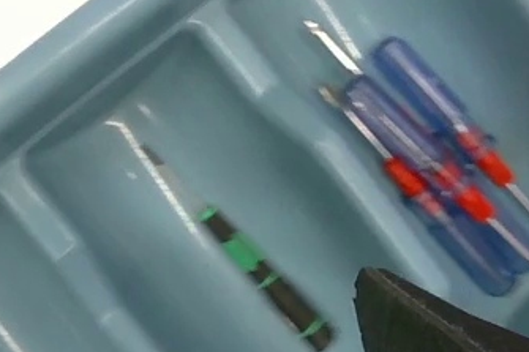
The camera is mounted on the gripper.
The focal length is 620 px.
**Question:** Question for the scene: gripper goes 4 centimeters ahead in its facing direction — is the black-and-green screwdriver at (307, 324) still beyond it?
**Answer:** yes

**Question:** How far the fingers are from the tray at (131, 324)?
**Answer:** 12.6 centimeters

**Question:** left/right distance from the fingertips to the black-and-green screwdriver
**Answer:** 7.2 centimeters to the right

